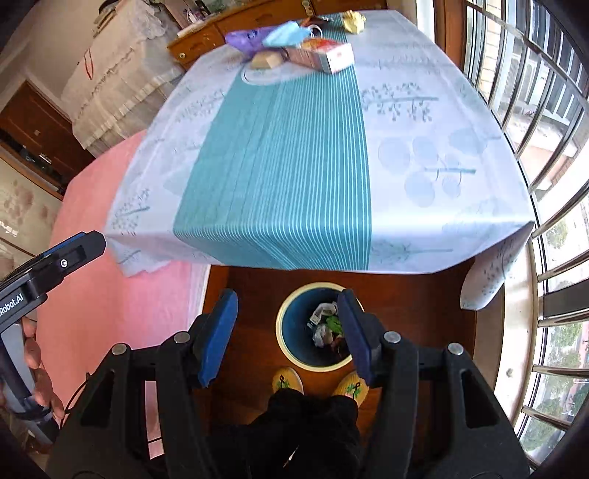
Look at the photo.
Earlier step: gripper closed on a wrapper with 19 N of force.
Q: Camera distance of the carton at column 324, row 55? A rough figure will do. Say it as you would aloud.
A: Twenty-four centimetres
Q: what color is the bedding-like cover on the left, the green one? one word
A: Pink
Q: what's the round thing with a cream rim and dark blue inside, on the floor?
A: a trash bin
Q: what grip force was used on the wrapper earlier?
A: 19 N
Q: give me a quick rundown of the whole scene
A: An indoor room seen from above, with a cloth-covered table and a few small items gathered at its far end. A round bin with some trash sits on the wooden floor below, next to someone's feet. There's a pink-covered surface on the left, barred windows on the right, and dark gripper fingers along the bottom.
